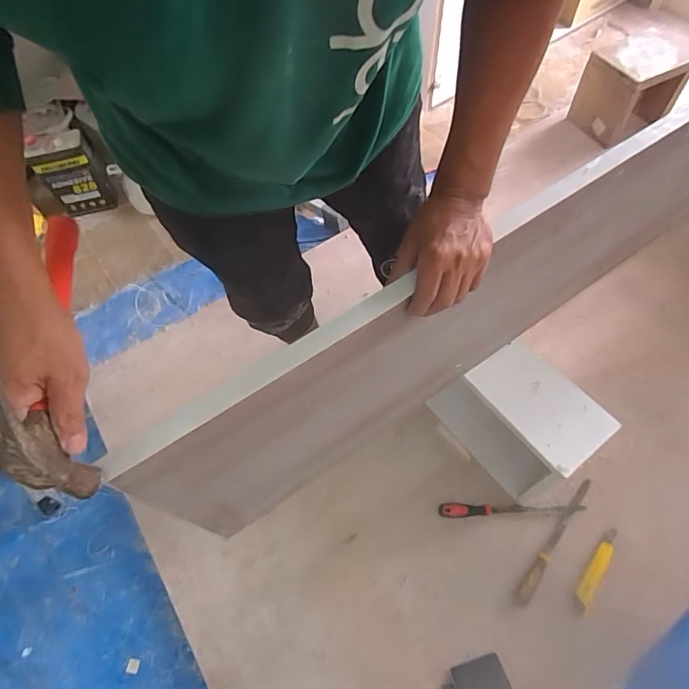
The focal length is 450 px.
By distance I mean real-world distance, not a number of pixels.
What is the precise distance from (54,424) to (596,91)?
5.595 feet

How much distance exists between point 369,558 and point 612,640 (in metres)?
0.473

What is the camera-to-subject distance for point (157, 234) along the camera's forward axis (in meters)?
1.442

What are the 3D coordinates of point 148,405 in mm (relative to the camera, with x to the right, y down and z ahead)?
(-483, 151, 1110)

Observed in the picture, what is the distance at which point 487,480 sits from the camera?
0.996 meters

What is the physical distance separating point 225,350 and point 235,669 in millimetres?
677

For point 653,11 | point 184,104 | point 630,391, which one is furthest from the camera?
point 653,11

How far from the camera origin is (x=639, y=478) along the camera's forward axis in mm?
970

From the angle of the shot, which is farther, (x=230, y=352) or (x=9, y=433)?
(x=230, y=352)

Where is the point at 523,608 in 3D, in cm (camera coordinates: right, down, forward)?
(34.3, 50.6, 86.4)

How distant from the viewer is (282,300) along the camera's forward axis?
2.373 feet

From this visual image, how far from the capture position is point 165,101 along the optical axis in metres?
0.280

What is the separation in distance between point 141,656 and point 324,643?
369 millimetres

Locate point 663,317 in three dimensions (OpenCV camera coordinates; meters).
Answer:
(0.837, -0.071, 1.185)

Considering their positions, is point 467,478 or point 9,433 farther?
point 467,478

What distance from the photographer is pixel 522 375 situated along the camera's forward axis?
834 mm

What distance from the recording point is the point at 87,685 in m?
0.880

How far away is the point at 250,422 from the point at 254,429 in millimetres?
18

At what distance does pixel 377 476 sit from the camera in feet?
3.323

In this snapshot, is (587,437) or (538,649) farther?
(538,649)

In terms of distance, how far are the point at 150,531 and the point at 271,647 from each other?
1.134 ft

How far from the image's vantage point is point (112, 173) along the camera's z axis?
1412 millimetres

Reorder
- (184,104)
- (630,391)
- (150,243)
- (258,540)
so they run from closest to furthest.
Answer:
1. (184,104)
2. (258,540)
3. (630,391)
4. (150,243)
